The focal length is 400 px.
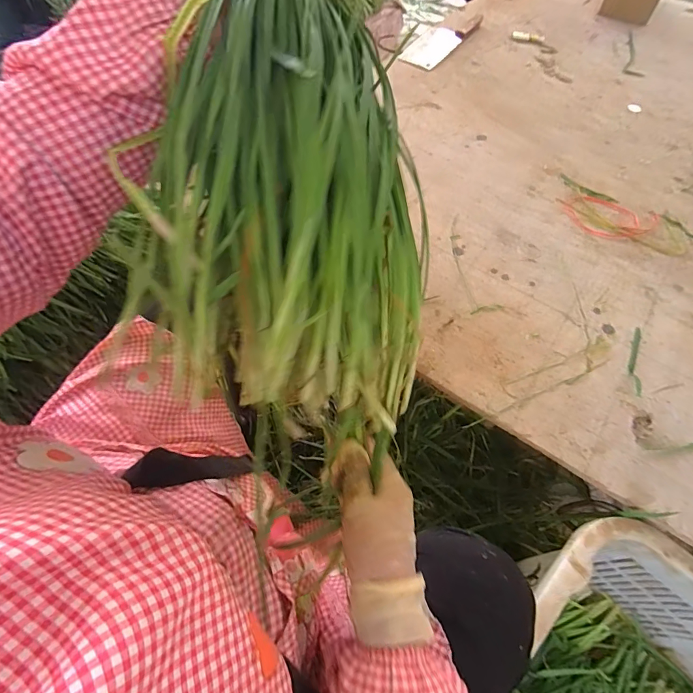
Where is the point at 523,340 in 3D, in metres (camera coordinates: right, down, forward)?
(0.243, -0.008, 0.547)

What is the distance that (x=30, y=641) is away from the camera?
0.15m

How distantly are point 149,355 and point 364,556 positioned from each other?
314mm

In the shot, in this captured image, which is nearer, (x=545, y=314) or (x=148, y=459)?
(x=148, y=459)

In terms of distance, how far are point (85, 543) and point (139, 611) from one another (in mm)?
36

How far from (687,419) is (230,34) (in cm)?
61.3

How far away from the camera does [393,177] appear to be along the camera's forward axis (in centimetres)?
24.2

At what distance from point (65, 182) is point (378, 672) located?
358 millimetres

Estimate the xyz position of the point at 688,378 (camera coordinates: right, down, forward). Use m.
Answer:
(0.447, 0.042, 0.520)

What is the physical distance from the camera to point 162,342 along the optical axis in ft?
1.47

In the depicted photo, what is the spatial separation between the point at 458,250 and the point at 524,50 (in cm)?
70.2

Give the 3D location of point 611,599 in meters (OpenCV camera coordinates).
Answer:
(0.370, 0.354, 0.557)

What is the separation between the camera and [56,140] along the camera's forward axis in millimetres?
231

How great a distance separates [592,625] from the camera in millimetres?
545

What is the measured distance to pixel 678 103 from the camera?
858 mm

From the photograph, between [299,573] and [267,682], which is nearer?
[267,682]

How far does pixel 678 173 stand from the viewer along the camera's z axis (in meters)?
0.74

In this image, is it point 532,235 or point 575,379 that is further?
point 532,235

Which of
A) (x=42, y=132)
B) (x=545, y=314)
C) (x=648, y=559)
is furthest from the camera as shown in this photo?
(x=545, y=314)

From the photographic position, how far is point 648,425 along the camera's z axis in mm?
483

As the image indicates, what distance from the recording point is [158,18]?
22.9 cm

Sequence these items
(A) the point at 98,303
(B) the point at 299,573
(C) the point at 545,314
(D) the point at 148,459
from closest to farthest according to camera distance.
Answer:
1. (D) the point at 148,459
2. (B) the point at 299,573
3. (C) the point at 545,314
4. (A) the point at 98,303

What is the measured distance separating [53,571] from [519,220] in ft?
2.35
